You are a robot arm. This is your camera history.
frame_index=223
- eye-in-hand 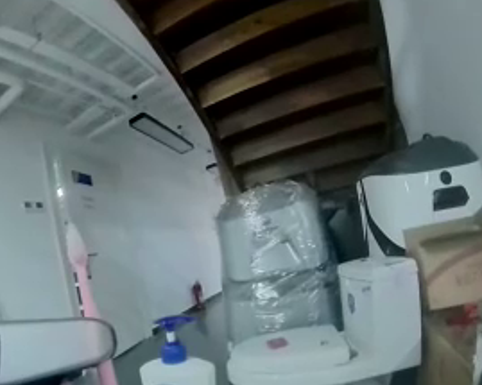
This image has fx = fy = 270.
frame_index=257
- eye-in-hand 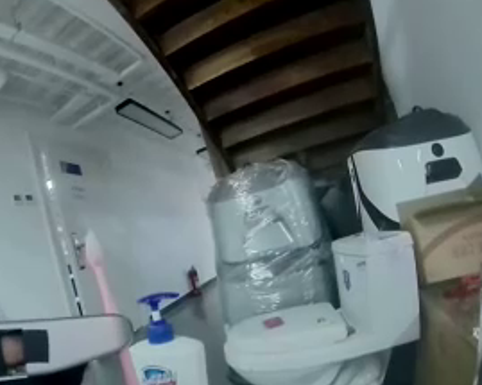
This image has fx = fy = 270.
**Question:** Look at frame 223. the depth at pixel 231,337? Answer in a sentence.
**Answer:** By my estimate, pixel 231,337 is 1.27 metres from the camera.

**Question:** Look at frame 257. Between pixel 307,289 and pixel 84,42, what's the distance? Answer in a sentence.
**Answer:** Pixel 307,289 and pixel 84,42 are 2.33 metres apart.

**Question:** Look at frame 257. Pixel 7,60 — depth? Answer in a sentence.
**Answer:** From where the picture was taken, pixel 7,60 is about 1.51 metres away.

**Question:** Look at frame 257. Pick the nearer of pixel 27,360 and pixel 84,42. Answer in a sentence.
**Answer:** Comparing pixel 27,360 and pixel 84,42, the smaller distance from the camera belongs to pixel 27,360.

